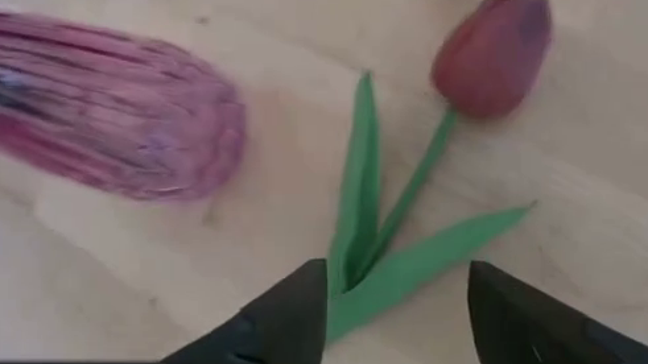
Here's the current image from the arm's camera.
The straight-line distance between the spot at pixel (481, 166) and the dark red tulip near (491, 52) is 2 inches.
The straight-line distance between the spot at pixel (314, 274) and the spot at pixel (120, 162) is 4 inches.
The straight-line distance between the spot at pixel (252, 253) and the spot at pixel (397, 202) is 3 inches.
